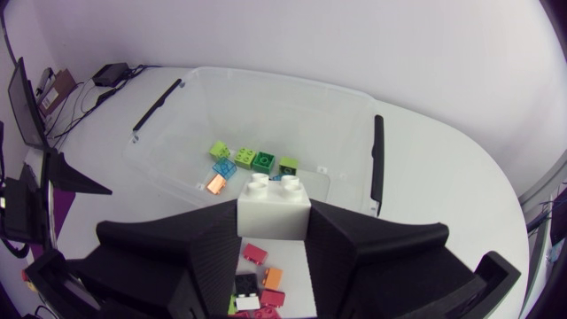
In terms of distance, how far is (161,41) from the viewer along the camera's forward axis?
57.5 centimetres

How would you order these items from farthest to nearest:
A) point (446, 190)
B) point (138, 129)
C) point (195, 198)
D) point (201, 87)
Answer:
point (446, 190) → point (201, 87) → point (138, 129) → point (195, 198)

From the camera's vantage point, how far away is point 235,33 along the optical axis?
0.494 metres

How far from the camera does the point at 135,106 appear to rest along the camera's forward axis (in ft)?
1.740

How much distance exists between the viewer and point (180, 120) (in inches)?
11.08

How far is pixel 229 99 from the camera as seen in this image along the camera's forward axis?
1.009 feet

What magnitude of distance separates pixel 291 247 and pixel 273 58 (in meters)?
0.476

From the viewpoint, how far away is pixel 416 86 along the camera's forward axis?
1.390 feet

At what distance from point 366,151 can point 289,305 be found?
0.245m

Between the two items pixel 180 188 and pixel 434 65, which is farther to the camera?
pixel 434 65

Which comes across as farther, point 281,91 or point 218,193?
point 218,193

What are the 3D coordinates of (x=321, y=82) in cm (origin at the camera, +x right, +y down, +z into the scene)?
(6.0, -8.7, 24.9)

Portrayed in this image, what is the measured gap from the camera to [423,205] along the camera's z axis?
0.313 meters

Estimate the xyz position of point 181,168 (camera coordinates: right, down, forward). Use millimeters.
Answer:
(-154, 32, 303)

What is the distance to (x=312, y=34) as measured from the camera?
0.435m

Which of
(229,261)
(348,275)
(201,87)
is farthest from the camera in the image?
(201,87)

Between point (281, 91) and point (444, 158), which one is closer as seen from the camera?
point (281, 91)

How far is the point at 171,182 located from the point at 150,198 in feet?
0.801

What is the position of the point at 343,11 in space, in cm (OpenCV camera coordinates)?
(15.4, -31.2, 36.1)

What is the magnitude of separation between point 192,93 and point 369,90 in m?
0.450

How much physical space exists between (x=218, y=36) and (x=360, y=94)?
1.564ft

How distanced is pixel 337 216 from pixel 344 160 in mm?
262

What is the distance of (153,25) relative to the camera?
52.0 centimetres
